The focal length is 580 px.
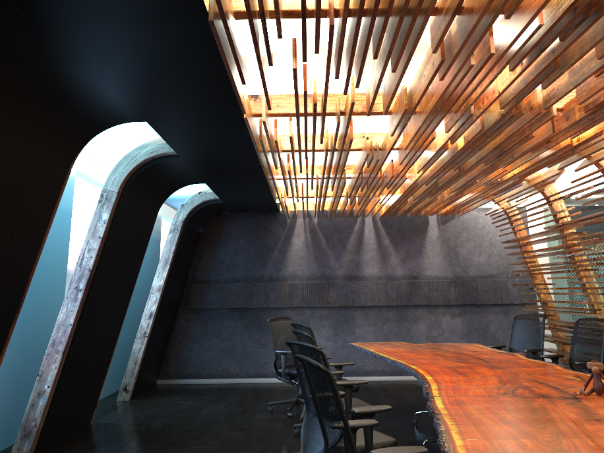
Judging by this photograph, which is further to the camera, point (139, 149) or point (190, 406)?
point (190, 406)

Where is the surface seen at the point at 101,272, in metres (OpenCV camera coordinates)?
(-2.20, 0.49, 6.49)

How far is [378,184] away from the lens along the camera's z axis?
7779mm

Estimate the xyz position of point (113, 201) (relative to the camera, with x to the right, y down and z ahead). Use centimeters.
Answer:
(-206, -27, 632)

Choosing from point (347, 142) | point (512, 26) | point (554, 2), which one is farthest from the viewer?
point (347, 142)

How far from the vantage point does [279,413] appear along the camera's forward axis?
8243 mm

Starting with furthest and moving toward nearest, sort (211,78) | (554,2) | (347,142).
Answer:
1. (347,142)
2. (211,78)
3. (554,2)

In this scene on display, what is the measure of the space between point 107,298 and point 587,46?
5694mm

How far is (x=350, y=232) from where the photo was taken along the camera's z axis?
36.9 ft

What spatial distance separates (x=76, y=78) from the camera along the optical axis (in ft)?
12.8

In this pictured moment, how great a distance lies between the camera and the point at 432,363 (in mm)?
6385

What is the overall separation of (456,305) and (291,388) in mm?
3393

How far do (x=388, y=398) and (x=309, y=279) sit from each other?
9.12ft

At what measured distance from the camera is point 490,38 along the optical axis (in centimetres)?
331

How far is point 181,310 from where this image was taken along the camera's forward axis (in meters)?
11.1

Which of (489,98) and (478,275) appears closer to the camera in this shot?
(489,98)

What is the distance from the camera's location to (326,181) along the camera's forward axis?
7.82 meters

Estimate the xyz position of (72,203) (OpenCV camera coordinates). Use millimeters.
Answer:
(-3181, -322, 8052)

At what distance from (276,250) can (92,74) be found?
297 inches

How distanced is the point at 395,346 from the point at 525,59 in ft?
18.2

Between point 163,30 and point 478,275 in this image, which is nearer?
point 163,30

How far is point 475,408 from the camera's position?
3999 millimetres

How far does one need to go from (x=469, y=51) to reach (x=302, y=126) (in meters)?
3.97
